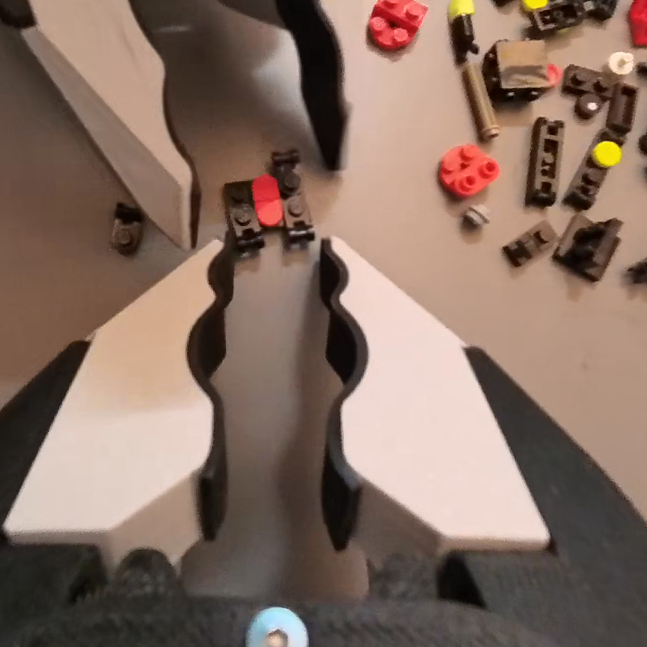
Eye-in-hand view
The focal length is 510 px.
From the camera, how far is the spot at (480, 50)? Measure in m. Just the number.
0.172
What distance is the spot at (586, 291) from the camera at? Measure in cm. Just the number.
17.3
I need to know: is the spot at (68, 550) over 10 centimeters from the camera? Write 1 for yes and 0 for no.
0
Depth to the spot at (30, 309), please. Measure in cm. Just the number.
14.4
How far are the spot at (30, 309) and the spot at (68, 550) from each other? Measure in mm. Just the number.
105
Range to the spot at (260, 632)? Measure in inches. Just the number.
2.1
